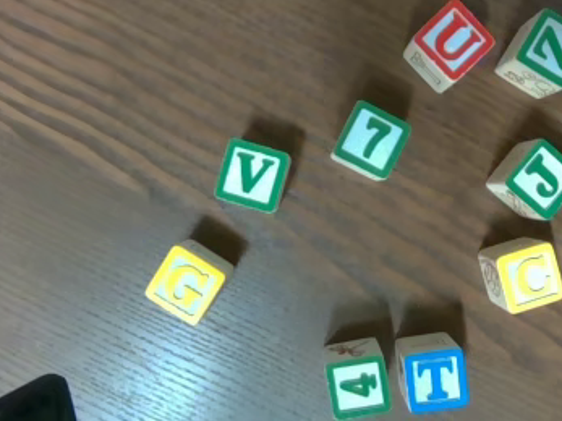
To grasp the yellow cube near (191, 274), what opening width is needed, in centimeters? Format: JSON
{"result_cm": 3.0}

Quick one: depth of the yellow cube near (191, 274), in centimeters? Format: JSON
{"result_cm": 25.7}

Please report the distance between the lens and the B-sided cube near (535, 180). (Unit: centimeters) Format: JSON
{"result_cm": 26.0}

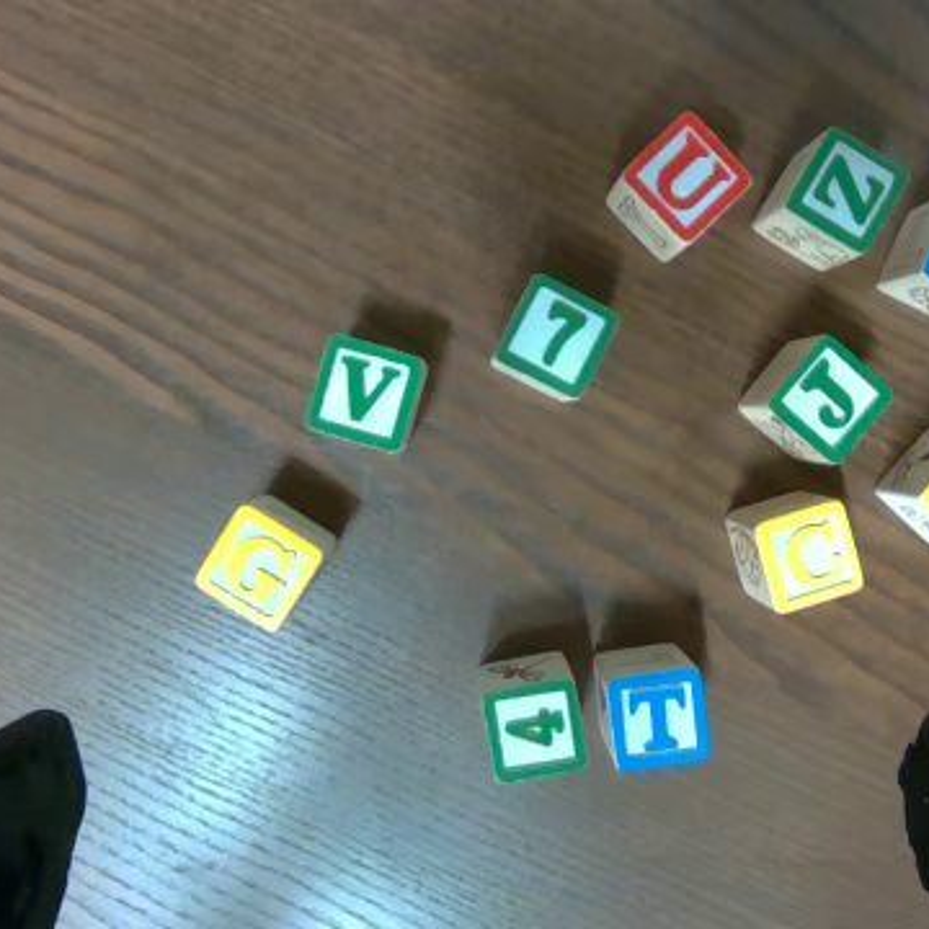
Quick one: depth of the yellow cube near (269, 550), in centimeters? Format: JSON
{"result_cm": 25.7}

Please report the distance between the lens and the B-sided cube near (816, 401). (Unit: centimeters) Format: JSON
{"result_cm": 26.0}

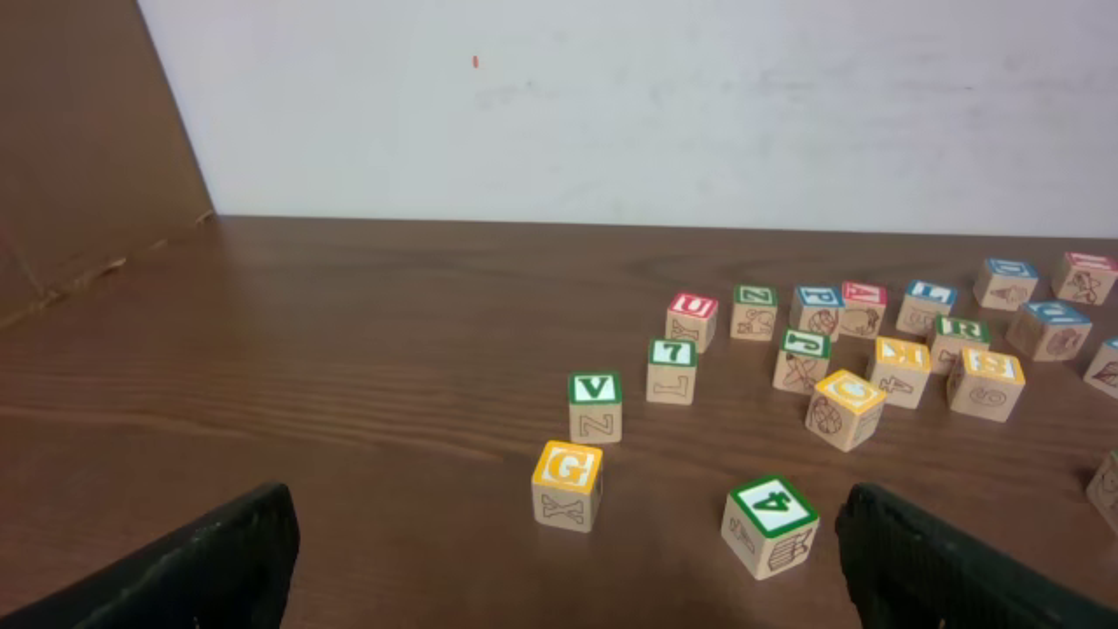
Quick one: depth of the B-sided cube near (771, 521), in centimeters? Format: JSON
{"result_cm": 25.3}

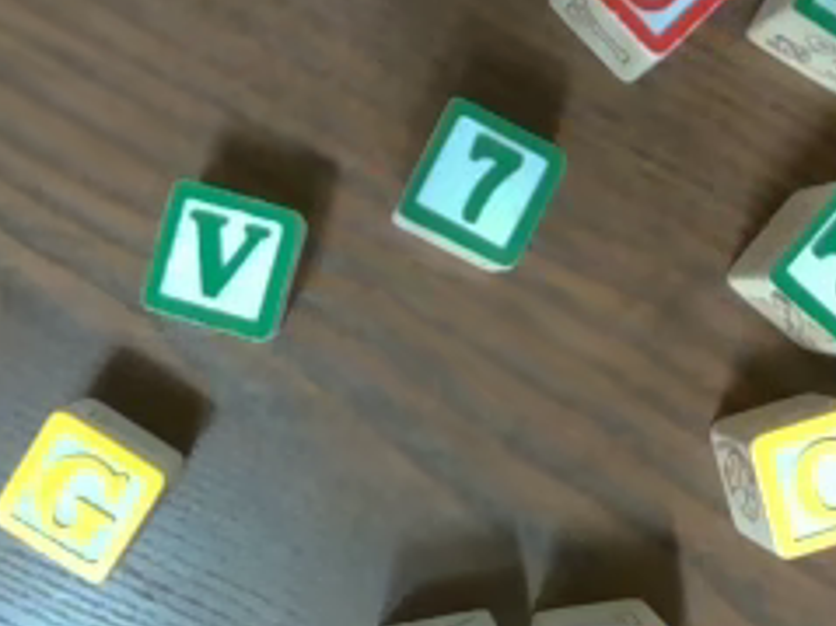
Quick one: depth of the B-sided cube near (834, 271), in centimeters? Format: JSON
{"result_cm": 26.0}

